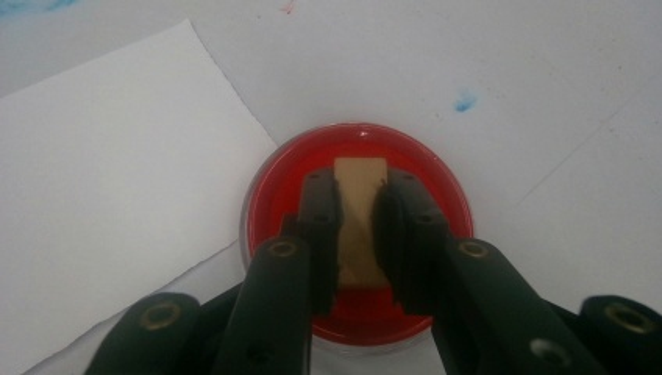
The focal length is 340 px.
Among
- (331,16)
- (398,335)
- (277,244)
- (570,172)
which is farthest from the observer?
(331,16)

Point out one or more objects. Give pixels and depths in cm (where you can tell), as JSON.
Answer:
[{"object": "tan block", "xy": [359, 200], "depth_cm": 9.8}, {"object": "red dish", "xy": [445, 200]}, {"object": "paper sheet", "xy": [117, 171], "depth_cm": 12.7}]

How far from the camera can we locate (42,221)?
0.390 ft

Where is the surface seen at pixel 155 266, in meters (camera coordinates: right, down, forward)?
(-0.060, 0.027, 0.116)

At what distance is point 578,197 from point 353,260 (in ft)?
0.35

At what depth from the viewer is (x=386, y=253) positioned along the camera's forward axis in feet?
0.30

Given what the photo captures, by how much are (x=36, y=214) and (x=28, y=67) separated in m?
0.07

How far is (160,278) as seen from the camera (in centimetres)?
11.4

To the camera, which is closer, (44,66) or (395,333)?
(395,333)

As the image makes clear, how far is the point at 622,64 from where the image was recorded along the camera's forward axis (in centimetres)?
16.6

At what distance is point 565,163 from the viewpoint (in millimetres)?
144

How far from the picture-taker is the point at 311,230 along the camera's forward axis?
7.7 centimetres

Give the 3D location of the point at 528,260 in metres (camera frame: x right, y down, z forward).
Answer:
(0.075, 0.027, 0.127)

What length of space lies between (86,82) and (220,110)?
5.8 centimetres

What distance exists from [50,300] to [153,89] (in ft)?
0.28

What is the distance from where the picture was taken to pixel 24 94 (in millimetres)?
137

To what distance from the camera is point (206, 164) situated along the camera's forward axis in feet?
0.43

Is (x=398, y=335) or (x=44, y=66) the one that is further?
(x=44, y=66)
